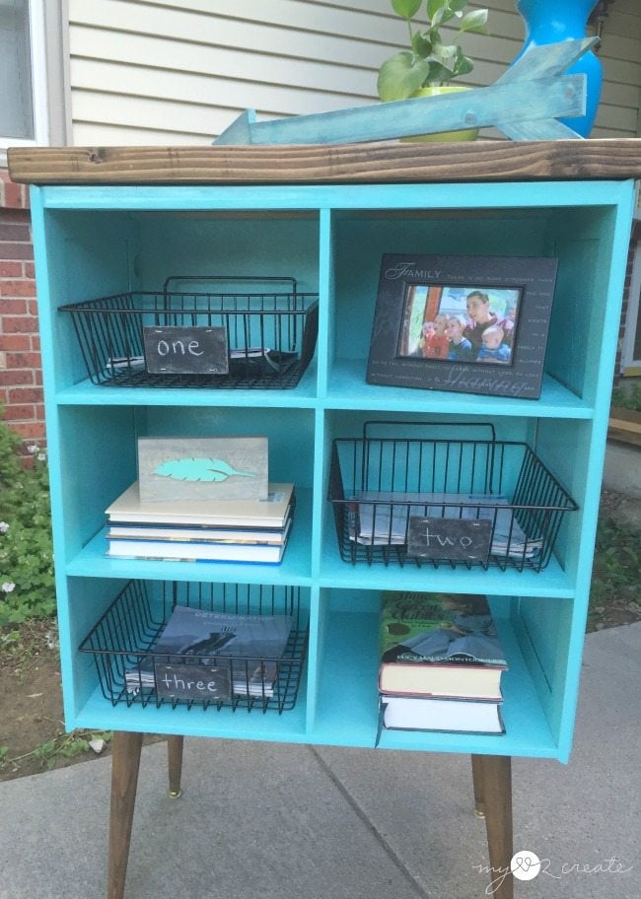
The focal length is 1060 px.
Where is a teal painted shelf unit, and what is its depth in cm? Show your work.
Pixel: (322, 413)
Edge pixels: (32, 211), (584, 600)
Apparent span = √((584 − 32)² + (600 − 211)²) = 675 px
Real span ≈ 82.0 cm
Distance = focal length × real span ÷ apparent span = 1060 × 82.0 ÷ 675 = 128.8 cm
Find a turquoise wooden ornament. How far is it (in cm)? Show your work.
Pixel: (470, 108)
Edge pixels: (216, 141), (583, 85)
Apparent span = √((583 − 216)² + (141 − 85)²) = 371 px
Real span ≈ 40.2 cm
Distance = focal length × real span ÷ apparent span = 1060 × 40.2 ÷ 371 = 114.9 cm
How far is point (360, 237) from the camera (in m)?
1.430
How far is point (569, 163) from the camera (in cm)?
109.5
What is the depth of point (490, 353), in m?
1.234
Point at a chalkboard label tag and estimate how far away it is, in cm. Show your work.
Pixel: (185, 350)
Edge pixels: (145, 348), (228, 353)
Apparent span = √((228 − 145)² + (353 − 348)²) = 83 px
Real span ≈ 9.6 cm
Distance = focal length × real span ÷ apparent span = 1060 × 9.6 ÷ 83 = 122.6 cm
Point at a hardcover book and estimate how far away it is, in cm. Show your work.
Pixel: (204, 511)
Edge pixels: (106, 511), (293, 507)
Apparent span = √((293 − 106)² + (511 − 507)²) = 187 px
Real span ≈ 22.8 cm
Distance = focal length × real span ÷ apparent span = 1060 × 22.8 ÷ 187 = 129.2 cm
